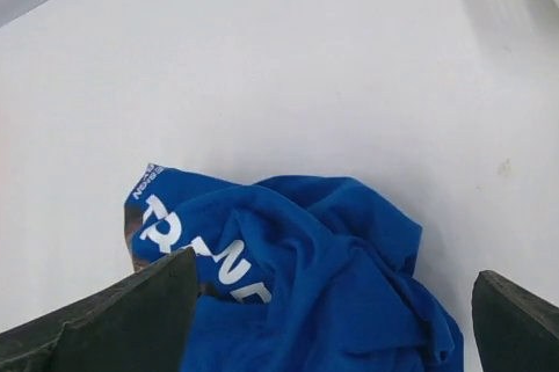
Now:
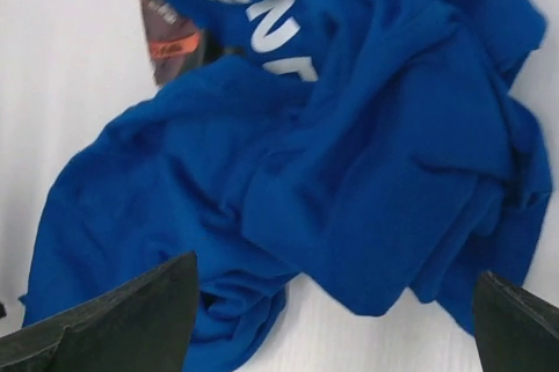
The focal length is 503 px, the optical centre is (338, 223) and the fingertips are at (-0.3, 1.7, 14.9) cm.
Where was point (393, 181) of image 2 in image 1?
[335, 368]
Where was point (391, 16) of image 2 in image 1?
[309, 257]
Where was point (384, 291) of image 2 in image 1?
out of view
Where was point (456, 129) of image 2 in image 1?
[371, 320]
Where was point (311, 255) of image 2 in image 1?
out of view
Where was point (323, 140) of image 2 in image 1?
[282, 345]
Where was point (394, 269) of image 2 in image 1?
out of view
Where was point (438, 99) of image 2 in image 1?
[354, 302]
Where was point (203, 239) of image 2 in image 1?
out of view
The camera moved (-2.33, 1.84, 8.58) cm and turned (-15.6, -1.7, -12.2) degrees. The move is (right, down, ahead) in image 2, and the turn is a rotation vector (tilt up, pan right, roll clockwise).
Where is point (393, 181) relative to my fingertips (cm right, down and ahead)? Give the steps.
Same point in image 1: (335, 368)
Lens distortion: small
With the camera's turn undone = (335, 368) rotated by (15.6, 1.7, 12.2) degrees = (335, 226)
Disparity in x = 335 - 393 = -58 px
Pixels from centre = 335 - 338 = -3 px
Depth = (focal length · move right - pixels from centre · move ahead) / disparity = (503 · (-2.33) - (-3) · 8.58) / (-58) = (-1171.99 - (-25.74)) / (-58) = -1146.25 / (-58) = 19.8 cm
Right of the camera = (x - centre x) · depth / focal length = (393 - 338) · 19.8 / 503 = 2.2 cm
Down from the camera = (y - centre y) · depth / focal length = (181 - 223) · 19.8 / 503 = -1.7 cm
From the fingertips = (right, down, depth) - fingertips = (2.2, -1.7, 19.8) - (-0.3, 1.7, 14.9) = (2.5, -3.4, 4.9) cm
Between the fingers? no
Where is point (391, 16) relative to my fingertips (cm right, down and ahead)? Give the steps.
Same point in image 1: (309, 257)
Lens distortion: small
With the camera's turn undone = (309, 257) rotated by (15.6, 1.7, 12.2) degrees = (332, 114)
Disparity in y = 114 - 16 = 98 px
Pixels from centre = 114 - 223 = -109 px
Depth = (focal length · move down - pixels from centre · move ahead) / disparity = (503 · 1.84 - (-109) · 8.58) / 98 = (925.52 - (-935.22)) / 98 = 1860.74 / 98 = 19.0 cm
Right of the camera = (x - centre x) · depth / focal length = (391 - 338) · 19.0 / 503 = 2.0 cm
Down from the camera = (y - centre y) · depth / focal length = (16 - 223) · 19.0 / 503 = -7.8 cm
From the fingertips = (right, down, depth) - fingertips = (2.0, -7.8, 19.0) - (-0.3, 1.7, 14.9) = (2.3, -9.5, 4.1) cm
Between the fingers? no
